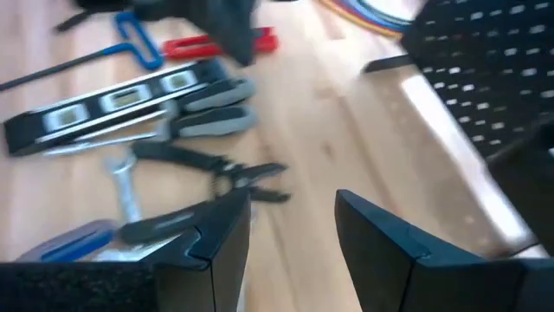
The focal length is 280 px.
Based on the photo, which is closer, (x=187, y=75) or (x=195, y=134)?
(x=195, y=134)

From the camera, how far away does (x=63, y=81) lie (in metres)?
0.309

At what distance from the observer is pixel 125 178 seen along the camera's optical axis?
0.269m

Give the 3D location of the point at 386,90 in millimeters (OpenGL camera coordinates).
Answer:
(146, 84, -370)

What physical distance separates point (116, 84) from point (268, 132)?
18.1cm

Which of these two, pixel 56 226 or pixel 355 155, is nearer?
pixel 56 226

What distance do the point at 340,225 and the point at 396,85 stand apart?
332 mm

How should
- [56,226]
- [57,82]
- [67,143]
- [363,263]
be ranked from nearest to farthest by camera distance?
1. [363,263]
2. [56,226]
3. [67,143]
4. [57,82]

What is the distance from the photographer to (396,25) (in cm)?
42.1

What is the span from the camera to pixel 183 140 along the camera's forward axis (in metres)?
0.295

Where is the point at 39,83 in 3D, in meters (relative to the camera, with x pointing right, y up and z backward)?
(-0.258, 0.077, -0.304)

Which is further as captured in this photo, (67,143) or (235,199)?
(67,143)

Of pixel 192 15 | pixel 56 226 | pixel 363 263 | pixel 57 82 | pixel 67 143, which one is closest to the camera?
pixel 363 263

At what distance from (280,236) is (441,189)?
7.55 inches

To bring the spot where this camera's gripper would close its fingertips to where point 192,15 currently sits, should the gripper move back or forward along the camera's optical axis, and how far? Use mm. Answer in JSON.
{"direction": "forward", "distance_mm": 91}

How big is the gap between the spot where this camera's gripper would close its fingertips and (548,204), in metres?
0.155

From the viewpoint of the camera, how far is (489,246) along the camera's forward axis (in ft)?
0.957

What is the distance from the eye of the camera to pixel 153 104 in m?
0.300

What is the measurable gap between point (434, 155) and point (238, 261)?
1.059ft

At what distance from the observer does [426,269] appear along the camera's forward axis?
0.055 m

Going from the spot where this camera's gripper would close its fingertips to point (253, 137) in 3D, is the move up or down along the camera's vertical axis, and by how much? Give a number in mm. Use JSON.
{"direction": "up", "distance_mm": 37}

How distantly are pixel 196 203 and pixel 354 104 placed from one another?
22.1 centimetres

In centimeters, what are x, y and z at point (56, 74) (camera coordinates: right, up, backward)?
(-24.5, 9.0, -31.2)

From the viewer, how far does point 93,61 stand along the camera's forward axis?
12.85 inches

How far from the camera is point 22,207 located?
24.7 cm

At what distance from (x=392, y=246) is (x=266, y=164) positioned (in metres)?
0.234

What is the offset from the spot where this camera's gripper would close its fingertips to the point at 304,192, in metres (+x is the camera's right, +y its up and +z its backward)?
(0.019, -0.021, -0.181)
